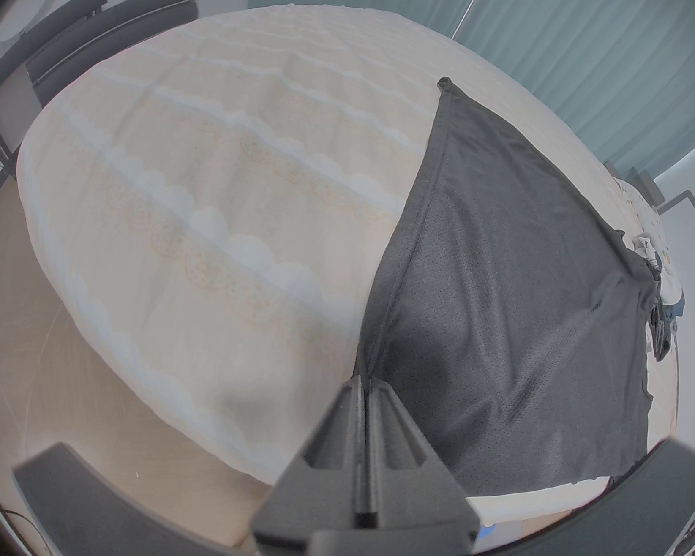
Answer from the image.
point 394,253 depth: 119 mm
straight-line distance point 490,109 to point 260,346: 454 mm
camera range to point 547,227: 165 mm
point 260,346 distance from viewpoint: 92 mm
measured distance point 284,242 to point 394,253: 59 mm
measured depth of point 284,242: 110 mm
